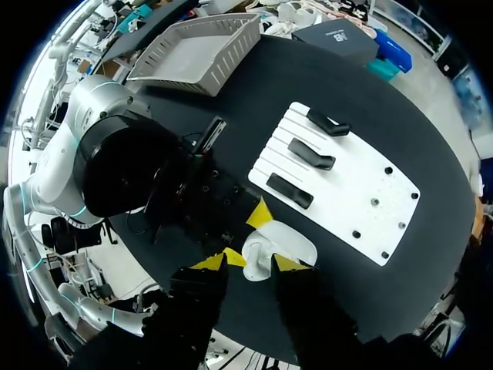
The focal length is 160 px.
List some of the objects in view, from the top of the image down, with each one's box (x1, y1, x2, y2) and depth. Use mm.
black handle: [307, 109, 350, 136], 209 mm
black handle: [288, 138, 336, 170], 217 mm
black handle: [267, 173, 314, 210], 212 mm

